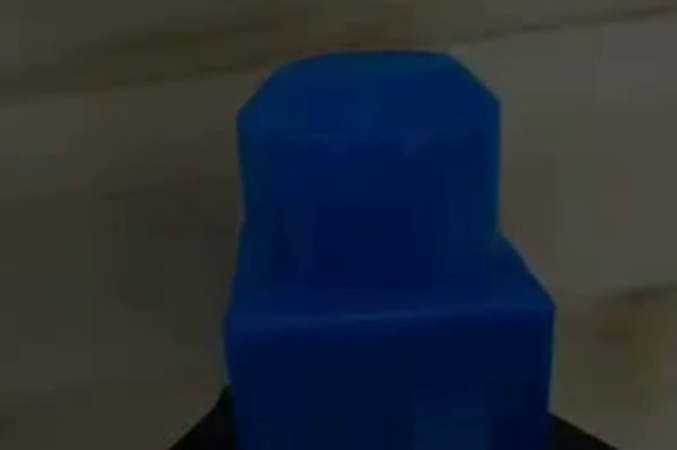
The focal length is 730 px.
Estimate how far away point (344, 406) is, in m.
0.069
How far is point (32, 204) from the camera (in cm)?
11.2
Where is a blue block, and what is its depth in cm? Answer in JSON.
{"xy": [388, 314], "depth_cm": 6.6}
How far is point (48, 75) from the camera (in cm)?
10.6
